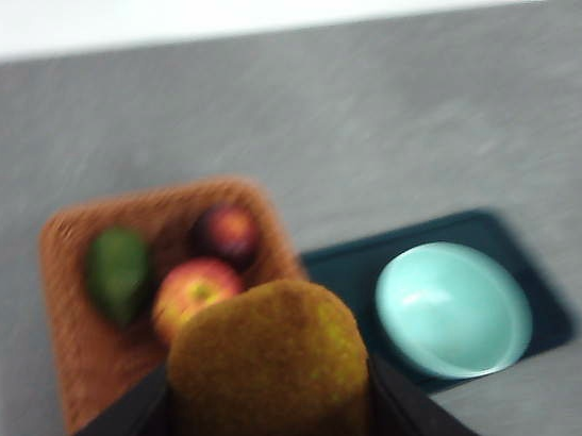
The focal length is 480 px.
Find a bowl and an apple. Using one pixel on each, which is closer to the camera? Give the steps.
Bowl: pixel (454, 314), depth ≈ 46.1 cm
Apple: pixel (226, 233), depth ≈ 40.3 cm
Comparison: 40.3 < 46.1
Closer: apple
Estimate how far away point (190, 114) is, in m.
0.57
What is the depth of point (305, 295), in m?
0.10
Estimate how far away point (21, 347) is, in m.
0.41
